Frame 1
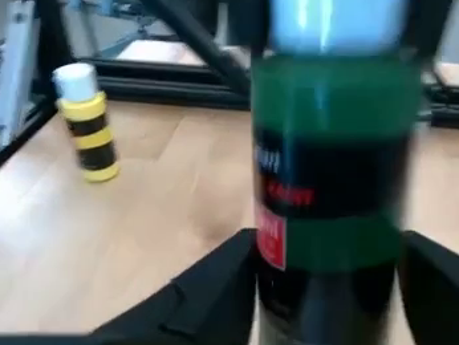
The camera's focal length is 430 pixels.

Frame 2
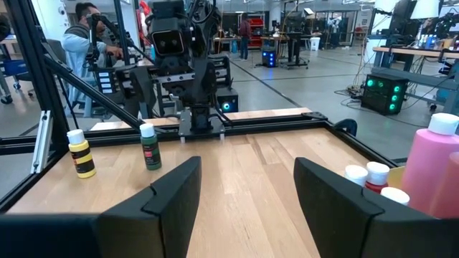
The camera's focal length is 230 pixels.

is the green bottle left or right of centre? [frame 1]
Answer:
right
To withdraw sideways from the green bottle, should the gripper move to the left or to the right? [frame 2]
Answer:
right
